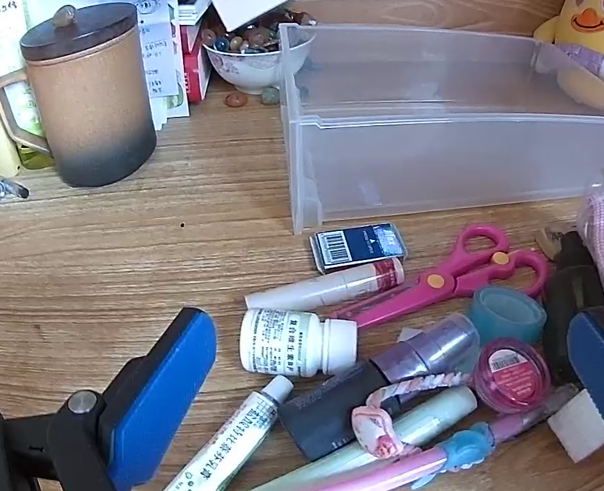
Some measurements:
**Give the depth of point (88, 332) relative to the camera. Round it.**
21cm

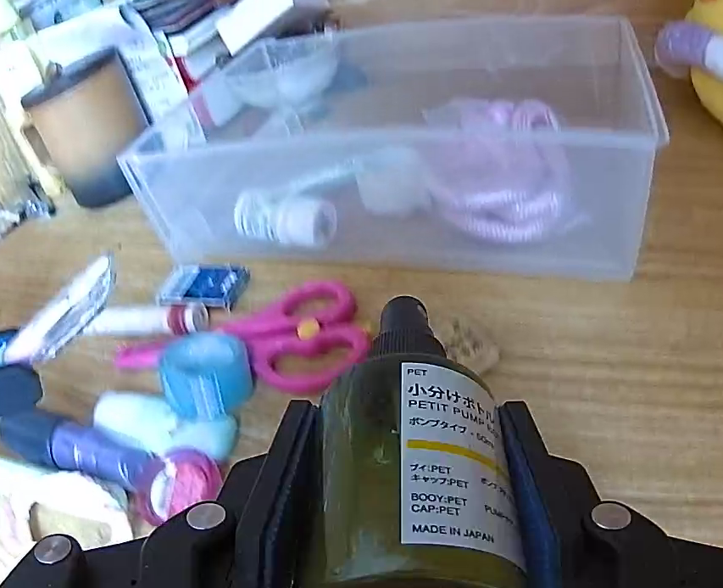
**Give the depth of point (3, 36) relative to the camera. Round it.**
34cm

